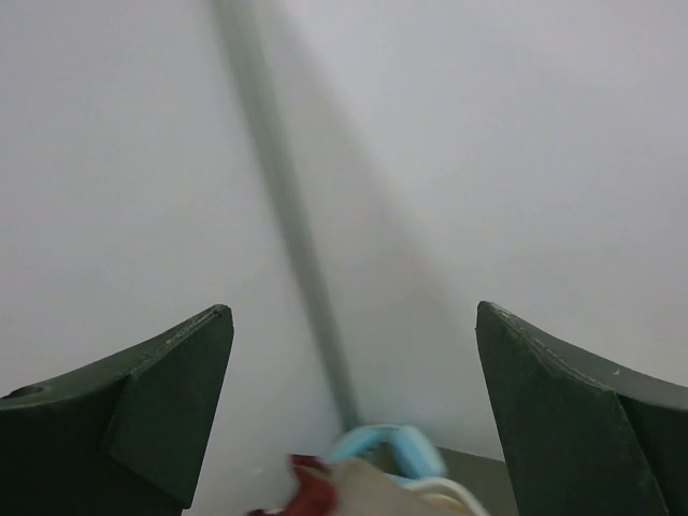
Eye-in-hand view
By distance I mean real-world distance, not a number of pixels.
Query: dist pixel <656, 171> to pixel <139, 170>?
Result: My estimate is 49.6 cm.
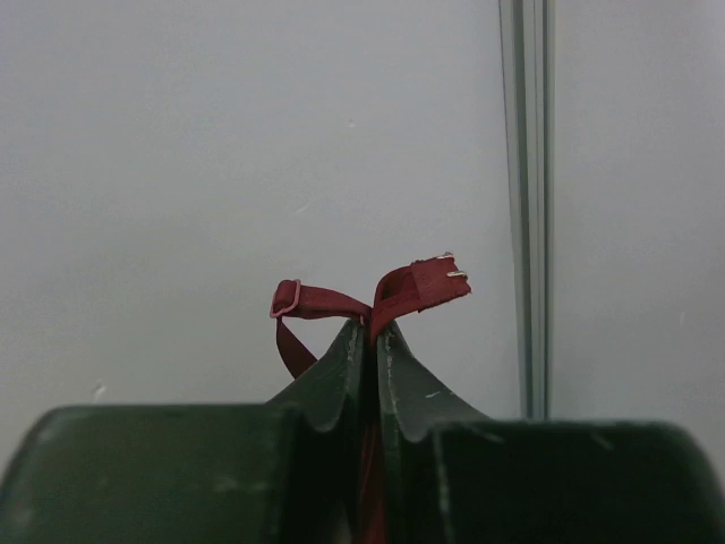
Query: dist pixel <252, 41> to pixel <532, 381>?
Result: My estimate is 45.9 cm.
